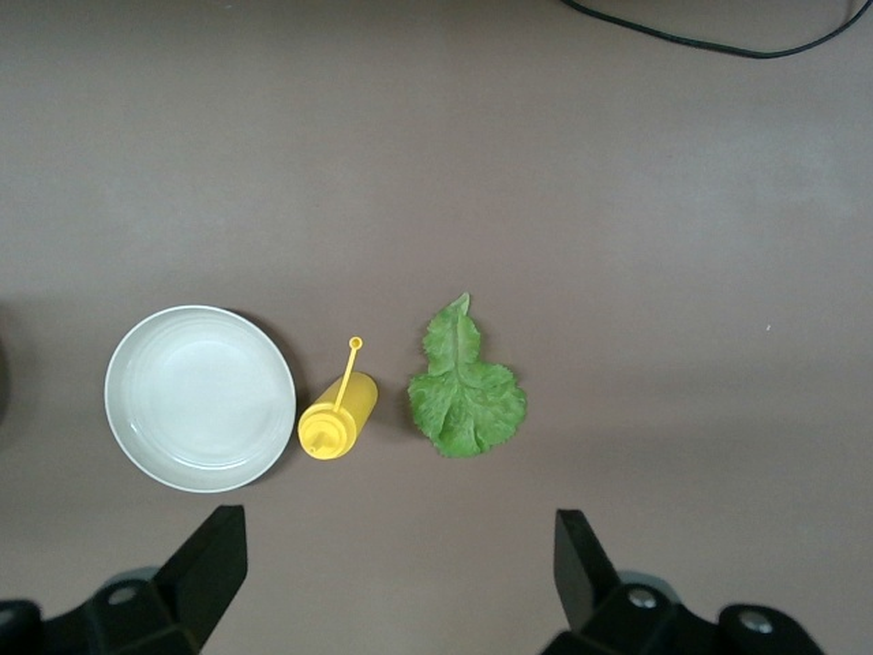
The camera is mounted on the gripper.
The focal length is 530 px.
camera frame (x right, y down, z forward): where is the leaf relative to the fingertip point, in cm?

(4.0, 1.5, 38.1)

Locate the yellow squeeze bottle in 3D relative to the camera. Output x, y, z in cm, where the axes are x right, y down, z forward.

(-8.4, 7.3, 41.1)

